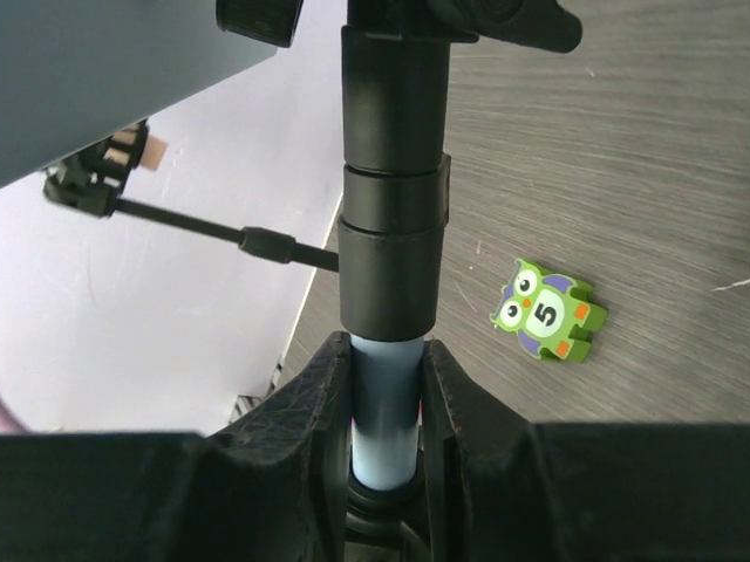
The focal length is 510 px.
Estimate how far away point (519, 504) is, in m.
0.047
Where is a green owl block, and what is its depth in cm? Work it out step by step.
Location: (545, 310)
Edges: (502, 291), (590, 334)
Size in the image = sqrt((590 - 502)**2 + (334 - 291)**2) = 98 px
Real size ~ 6.5 cm
Depth = focal length * real size / size in the image = 510 * 6.5 / 98 = 33.8 cm
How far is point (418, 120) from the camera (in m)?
0.094
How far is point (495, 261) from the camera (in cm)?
38.2
